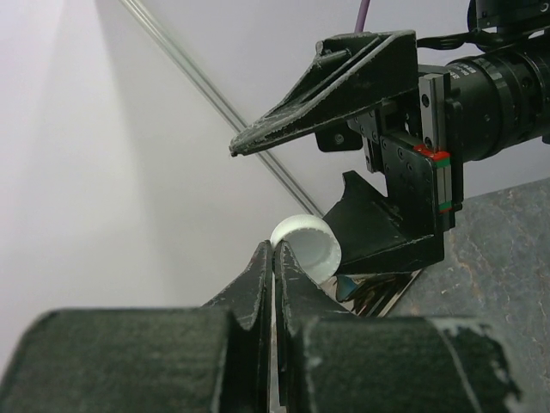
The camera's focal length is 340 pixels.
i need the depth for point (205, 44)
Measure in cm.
approximately 78.5 cm
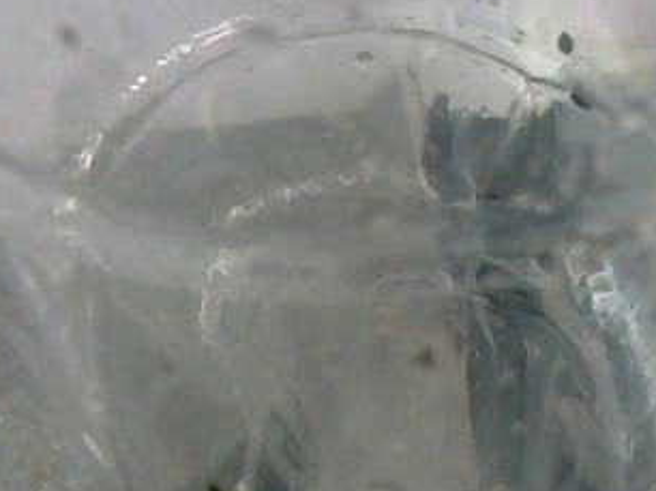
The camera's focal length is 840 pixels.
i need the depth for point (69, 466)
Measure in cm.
approximately 50.7 cm
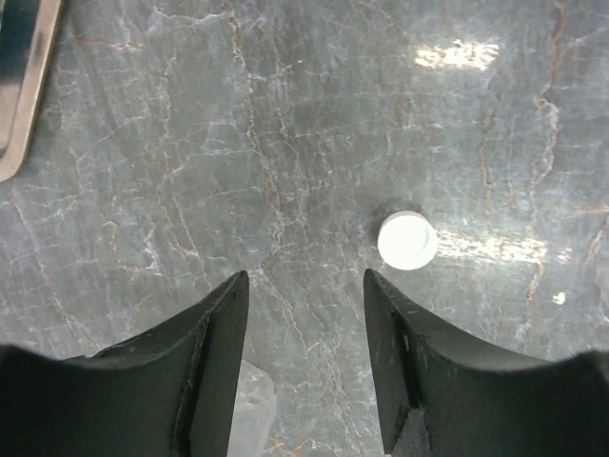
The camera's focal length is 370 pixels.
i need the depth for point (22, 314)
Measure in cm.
approximately 28.2 cm
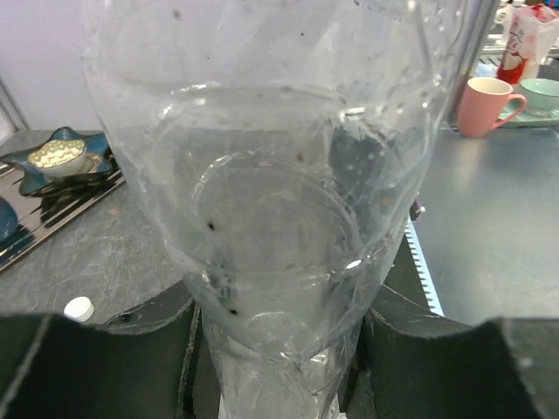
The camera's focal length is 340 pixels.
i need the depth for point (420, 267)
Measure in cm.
approximately 48.7 cm
